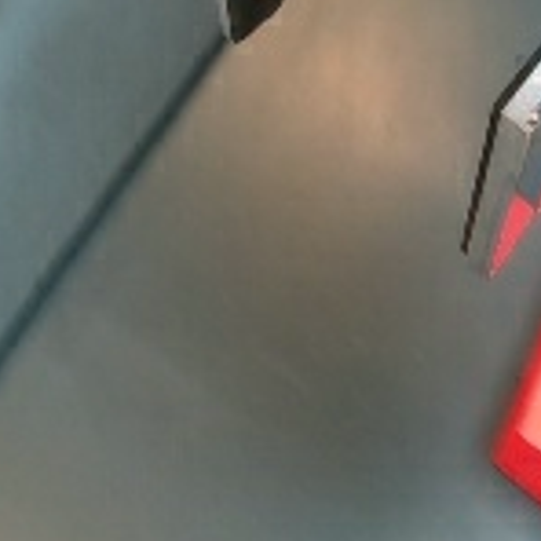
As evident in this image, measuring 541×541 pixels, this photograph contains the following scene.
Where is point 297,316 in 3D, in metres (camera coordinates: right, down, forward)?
(0.014, 0.017, 0.284)

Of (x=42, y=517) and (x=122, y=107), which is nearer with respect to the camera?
(x=42, y=517)

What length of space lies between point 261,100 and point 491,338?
0.159m

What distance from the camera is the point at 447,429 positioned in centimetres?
25.6

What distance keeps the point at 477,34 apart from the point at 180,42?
0.561 ft

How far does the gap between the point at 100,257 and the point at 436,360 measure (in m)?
0.177

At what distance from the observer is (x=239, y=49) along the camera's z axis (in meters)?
0.337

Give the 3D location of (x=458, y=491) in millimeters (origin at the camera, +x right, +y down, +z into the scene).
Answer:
(83, 73, 248)

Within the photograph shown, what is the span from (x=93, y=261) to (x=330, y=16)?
6.74 inches

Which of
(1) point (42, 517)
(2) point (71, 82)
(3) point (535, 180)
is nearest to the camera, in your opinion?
(3) point (535, 180)

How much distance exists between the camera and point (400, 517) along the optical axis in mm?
249

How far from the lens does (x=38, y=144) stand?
11.75 inches

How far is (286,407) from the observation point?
27.1 cm

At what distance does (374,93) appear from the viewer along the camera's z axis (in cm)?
31.5

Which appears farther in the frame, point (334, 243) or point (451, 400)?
point (334, 243)

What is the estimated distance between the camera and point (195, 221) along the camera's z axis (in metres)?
0.307

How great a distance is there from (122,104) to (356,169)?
0.129m

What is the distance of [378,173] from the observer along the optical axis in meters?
0.300

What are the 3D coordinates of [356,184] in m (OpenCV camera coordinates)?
(0.046, -0.034, 0.300)

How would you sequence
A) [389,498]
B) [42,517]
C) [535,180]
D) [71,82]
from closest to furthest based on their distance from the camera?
[535,180] < [389,498] < [42,517] < [71,82]

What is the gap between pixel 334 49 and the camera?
12.88 inches
